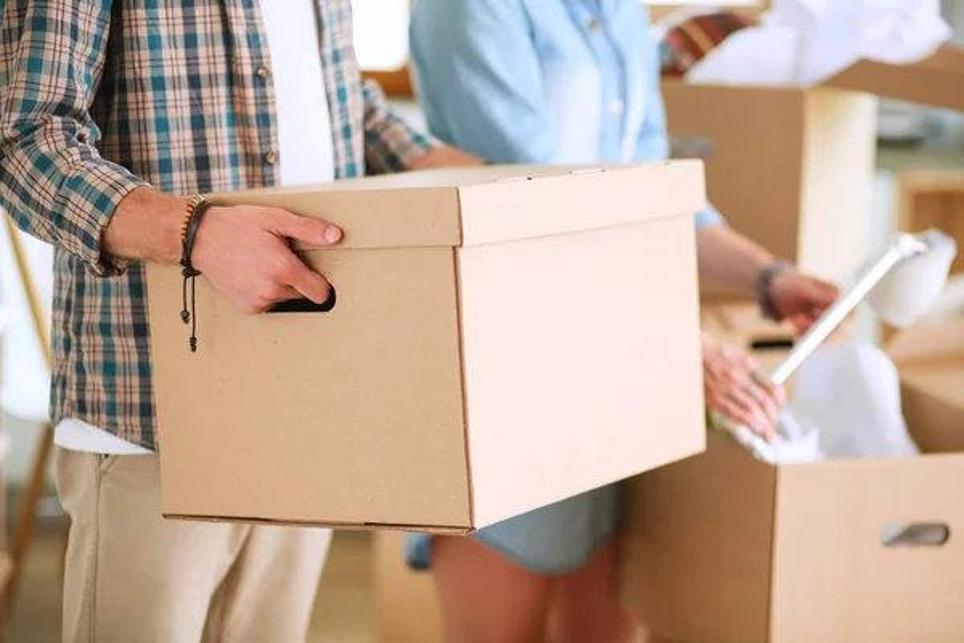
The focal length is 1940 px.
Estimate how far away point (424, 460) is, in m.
1.665
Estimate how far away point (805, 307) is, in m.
2.351
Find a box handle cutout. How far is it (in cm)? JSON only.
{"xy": [304, 304], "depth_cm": 168.2}
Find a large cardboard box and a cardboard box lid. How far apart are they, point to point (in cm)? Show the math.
Large cardboard box: at (442, 354), depth ≈ 163.9 cm
Cardboard box lid: at (489, 200), depth ≈ 164.1 cm
Difference in the image plane ≈ 13.7 cm
Depth difference = 164.1 − 163.9 = 0.2 cm
Straight-line distance = √(difference in the image plane² + depth difference²) = √(13.7² + 0.2²) = 13.7 cm
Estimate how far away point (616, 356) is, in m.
1.787
